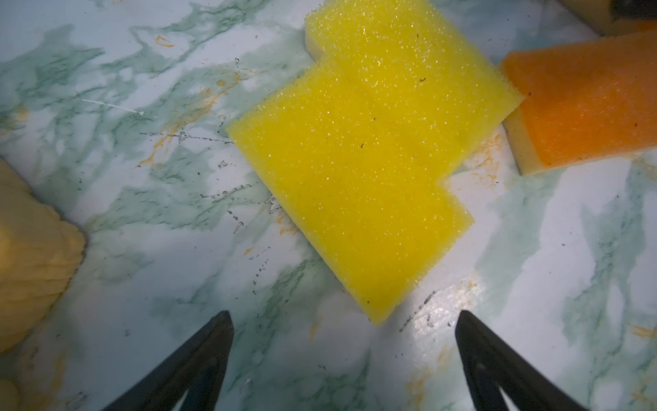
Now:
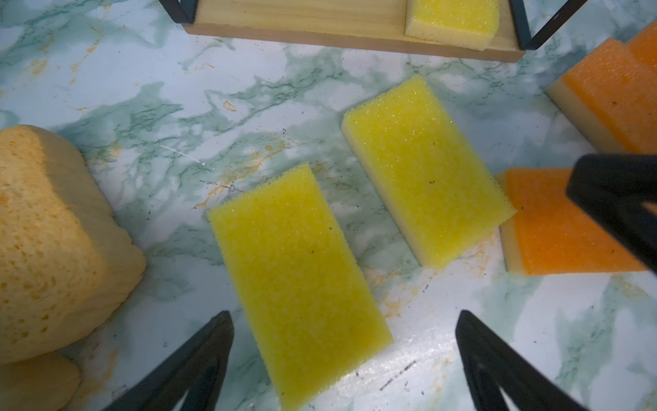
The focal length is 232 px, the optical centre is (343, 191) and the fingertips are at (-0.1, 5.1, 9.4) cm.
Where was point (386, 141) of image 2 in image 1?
[360, 41]
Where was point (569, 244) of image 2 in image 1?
[588, 125]
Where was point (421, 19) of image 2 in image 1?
out of view
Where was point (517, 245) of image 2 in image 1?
[529, 138]
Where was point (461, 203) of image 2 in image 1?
[460, 98]
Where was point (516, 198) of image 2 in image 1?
[521, 84]
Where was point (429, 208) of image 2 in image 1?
[425, 108]
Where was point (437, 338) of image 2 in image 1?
[456, 261]
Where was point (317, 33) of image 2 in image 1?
out of view
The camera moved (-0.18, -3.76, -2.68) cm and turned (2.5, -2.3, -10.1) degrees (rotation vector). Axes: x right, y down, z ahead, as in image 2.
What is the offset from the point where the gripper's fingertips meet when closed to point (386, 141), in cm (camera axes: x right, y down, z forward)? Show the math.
Same point in image 1: (360, 41)
Lens distortion: small
Without the rotation = (360, 41) rotated by (-2.5, 2.3, 10.1) degrees = (393, 60)
Shift in y = 60 - 141 = -81 px
Pixels from centre = 60 - 191 = -131 px
Depth = (focal length * move down - pixels from centre * move ahead) / shift = (232 * (-3.76) - (-131) * (-2.68)) / (-81) = (-872.32 - 351.08) / (-81) = -1223.4 / (-81) = 15.1 cm
Right of the camera ~ 2.8 cm
Down from the camera ~ -3.0 cm
Offset = (right, down, depth) - fingertips = (2.8, -3.0, 15.1) - (-0.1, 5.1, 9.4) = (2.9, -8.1, 5.7) cm
Is that point where the fingertips would close? no
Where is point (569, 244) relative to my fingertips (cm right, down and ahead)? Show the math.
Same point in image 1: (588, 125)
Lens distortion: small, but non-square pixels can throw off triangulation
Estimated depth ~ 15.3 cm
Right of the camera = (x - centre x) * depth / focal length = (569 - 343) * 15.3 / 232 = 14.9 cm
Down from the camera = (y - centre y) * depth / focal length = (244 - 191) * 15.3 / 232 = 3.5 cm
Offset = (right, down, depth) - fingertips = (14.9, 3.5, 15.3) - (-0.1, 5.1, 9.4) = (15.0, -1.6, 5.9) cm
Is that point where the fingertips would close? no
